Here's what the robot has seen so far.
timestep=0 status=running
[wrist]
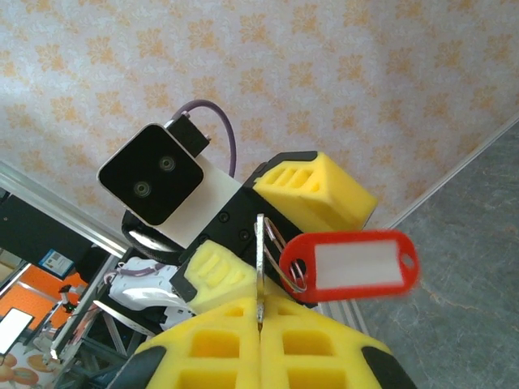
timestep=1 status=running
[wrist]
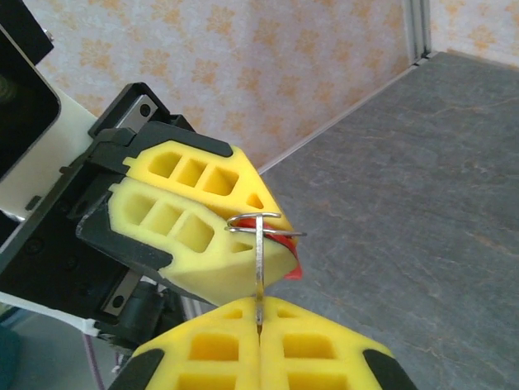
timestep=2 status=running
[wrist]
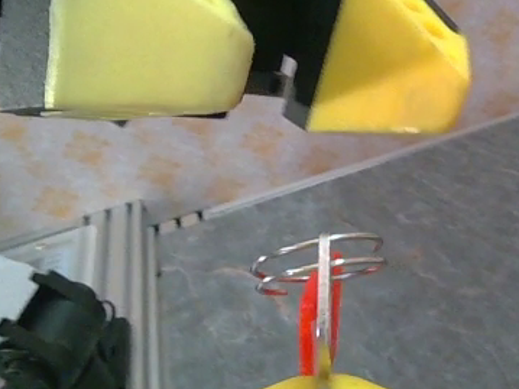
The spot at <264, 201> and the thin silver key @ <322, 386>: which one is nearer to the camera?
Out of the spot at <264, 201> and the thin silver key @ <322, 386>, closest to the camera is the thin silver key @ <322, 386>.
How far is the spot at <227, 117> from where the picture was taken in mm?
The depth of the spot at <227, 117> is 747 millimetres.
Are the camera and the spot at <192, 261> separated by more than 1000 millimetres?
No
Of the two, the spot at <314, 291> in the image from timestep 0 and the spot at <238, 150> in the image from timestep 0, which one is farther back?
Between the spot at <314, 291> in the image from timestep 0 and the spot at <238, 150> in the image from timestep 0, the greater distance from the camera belongs to the spot at <238, 150> in the image from timestep 0.
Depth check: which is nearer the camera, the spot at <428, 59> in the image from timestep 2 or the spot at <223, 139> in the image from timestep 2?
The spot at <428, 59> in the image from timestep 2 and the spot at <223, 139> in the image from timestep 2 differ in depth, and the closer of them is the spot at <428, 59> in the image from timestep 2.
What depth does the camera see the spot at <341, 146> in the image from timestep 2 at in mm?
By my estimate, the spot at <341, 146> in the image from timestep 2 is 799 millimetres from the camera.
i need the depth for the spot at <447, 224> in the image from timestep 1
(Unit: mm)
Relative to the camera, the spot at <447, 224> in the image from timestep 1 sits at a depth of 455 millimetres.
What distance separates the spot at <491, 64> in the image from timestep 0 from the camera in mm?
By my estimate, the spot at <491, 64> in the image from timestep 0 is 609 millimetres from the camera.
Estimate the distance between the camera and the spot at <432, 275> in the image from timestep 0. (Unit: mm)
From where the picture was taken, the spot at <432, 275> in the image from timestep 0 is about 520 millimetres away.
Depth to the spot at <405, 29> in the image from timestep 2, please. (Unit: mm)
The spot at <405, 29> in the image from timestep 2 has a depth from the camera of 155 millimetres.
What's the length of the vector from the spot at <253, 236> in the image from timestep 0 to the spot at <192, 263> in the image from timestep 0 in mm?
A string stretched from the spot at <253, 236> in the image from timestep 0 to the spot at <192, 263> in the image from timestep 0 would measure 46 millimetres.
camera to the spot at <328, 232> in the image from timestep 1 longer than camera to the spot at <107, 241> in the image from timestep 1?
Yes
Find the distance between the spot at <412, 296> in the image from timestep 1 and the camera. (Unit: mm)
The spot at <412, 296> in the image from timestep 1 has a depth from the camera of 414 millimetres.
